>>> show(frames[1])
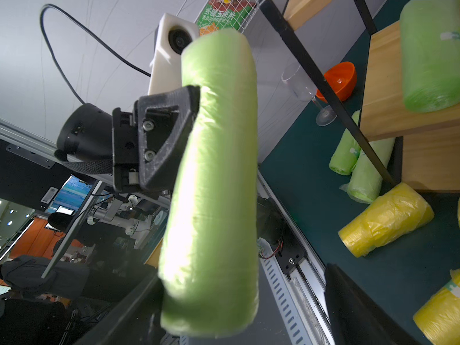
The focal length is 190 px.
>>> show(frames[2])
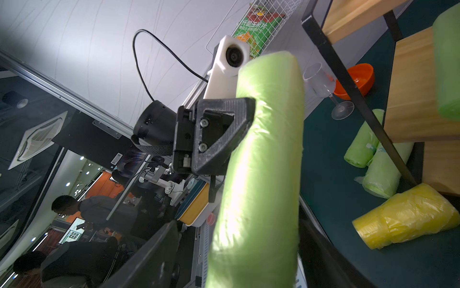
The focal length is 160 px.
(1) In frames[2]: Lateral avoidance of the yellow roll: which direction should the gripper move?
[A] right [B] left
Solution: [B] left
